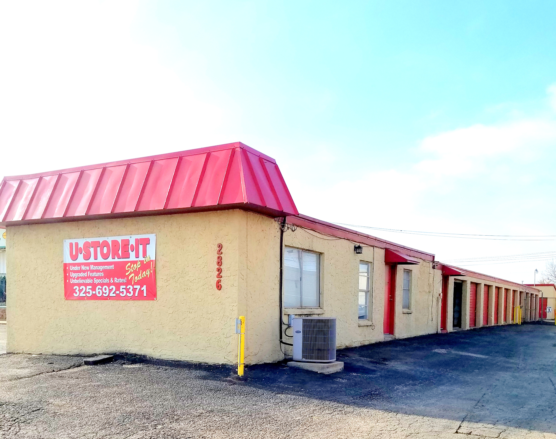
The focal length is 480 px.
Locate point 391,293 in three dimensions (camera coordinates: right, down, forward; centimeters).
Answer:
(395, 259, 1666)

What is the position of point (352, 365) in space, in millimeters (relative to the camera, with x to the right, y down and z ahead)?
(1595, 3119, 10227)

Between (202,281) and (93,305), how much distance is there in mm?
2927

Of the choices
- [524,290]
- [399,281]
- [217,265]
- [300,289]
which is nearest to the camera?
[217,265]

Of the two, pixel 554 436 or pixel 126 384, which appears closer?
pixel 554 436

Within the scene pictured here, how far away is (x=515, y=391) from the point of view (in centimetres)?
849

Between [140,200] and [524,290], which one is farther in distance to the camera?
[524,290]

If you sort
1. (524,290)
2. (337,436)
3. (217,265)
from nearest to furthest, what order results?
(337,436)
(217,265)
(524,290)

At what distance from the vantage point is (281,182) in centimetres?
1012

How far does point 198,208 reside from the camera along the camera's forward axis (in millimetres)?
9008

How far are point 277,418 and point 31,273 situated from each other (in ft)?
25.2

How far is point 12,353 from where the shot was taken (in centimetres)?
1122

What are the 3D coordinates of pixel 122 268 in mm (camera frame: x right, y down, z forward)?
(-3272, 1024, 10062)

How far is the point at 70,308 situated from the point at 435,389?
25.7ft

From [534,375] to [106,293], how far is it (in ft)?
30.9

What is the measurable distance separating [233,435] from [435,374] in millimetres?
5861

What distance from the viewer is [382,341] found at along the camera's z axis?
15.4 meters

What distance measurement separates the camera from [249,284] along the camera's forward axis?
914 centimetres

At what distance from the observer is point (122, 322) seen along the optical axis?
1000 cm

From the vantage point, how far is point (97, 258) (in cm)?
1039

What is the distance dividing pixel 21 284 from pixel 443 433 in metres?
9.77

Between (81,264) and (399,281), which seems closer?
(81,264)

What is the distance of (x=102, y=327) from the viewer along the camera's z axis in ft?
33.6
